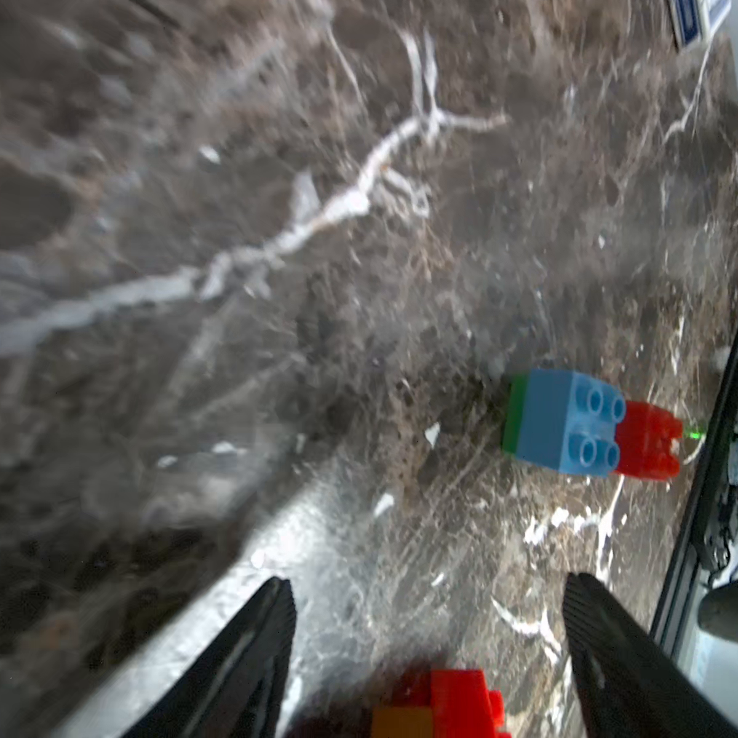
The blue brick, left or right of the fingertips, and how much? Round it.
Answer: Right 0.05 meters.
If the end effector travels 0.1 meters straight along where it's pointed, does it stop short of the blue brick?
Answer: No.
